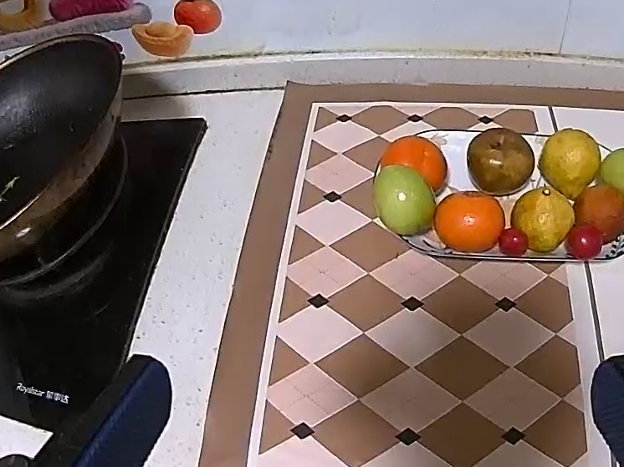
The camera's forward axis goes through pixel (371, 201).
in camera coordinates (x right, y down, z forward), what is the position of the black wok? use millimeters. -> (-447, -70, 504)
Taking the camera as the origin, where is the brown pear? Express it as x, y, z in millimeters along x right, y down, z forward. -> (113, -44, 469)
